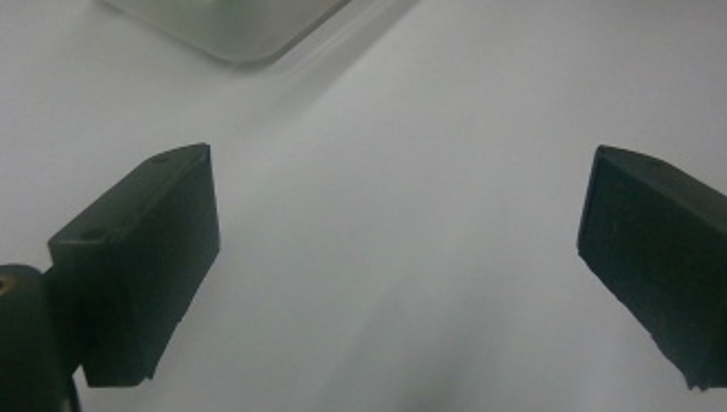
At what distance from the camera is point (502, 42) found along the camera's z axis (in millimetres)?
230

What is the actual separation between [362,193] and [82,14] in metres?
0.20

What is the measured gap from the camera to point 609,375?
0.14 meters

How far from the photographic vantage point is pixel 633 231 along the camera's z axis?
0.08 meters

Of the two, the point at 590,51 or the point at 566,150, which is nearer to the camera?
the point at 566,150

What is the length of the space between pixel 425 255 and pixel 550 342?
0.154 ft

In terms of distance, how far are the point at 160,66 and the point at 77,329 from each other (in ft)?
0.60

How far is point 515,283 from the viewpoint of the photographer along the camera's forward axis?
15.6 centimetres

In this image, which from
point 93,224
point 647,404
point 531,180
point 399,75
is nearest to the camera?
point 93,224

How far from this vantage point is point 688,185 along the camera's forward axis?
0.08m

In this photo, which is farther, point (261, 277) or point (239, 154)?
point (239, 154)

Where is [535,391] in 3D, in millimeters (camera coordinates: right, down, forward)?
(49, 53, 137)

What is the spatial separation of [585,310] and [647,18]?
0.578 ft

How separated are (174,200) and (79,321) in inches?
0.92

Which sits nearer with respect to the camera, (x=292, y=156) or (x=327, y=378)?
(x=327, y=378)

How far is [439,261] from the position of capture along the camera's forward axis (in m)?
0.16

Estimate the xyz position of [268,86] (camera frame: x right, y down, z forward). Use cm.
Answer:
(-4.3, -5.4, 21.5)

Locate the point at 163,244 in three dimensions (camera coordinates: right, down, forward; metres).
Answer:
(-0.034, 0.006, 0.081)

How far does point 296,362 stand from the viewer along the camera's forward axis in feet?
0.47

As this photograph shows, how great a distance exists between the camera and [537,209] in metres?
0.17

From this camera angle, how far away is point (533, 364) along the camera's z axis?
14.1cm

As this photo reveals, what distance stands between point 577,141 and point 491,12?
0.10 meters

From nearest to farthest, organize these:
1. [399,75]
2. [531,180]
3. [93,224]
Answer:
[93,224] < [531,180] < [399,75]
